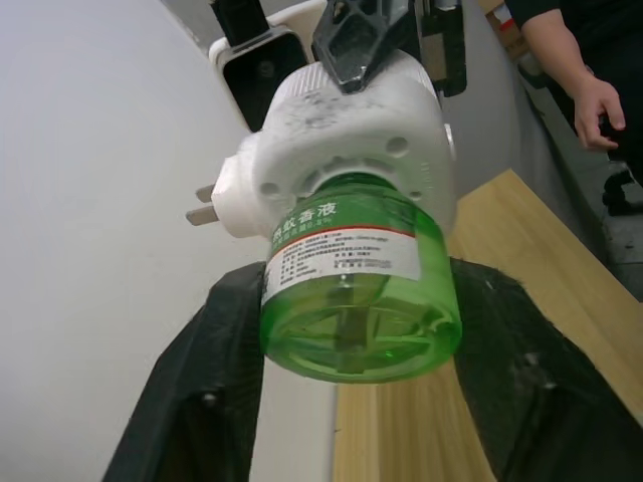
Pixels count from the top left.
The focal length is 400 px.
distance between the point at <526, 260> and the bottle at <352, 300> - 0.368 m
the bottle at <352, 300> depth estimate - 0.070 m
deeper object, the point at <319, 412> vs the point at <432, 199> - the point at <319, 412>
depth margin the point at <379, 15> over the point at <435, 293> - 0.033 m
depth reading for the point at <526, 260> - 0.382 m
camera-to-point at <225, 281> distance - 0.080 m
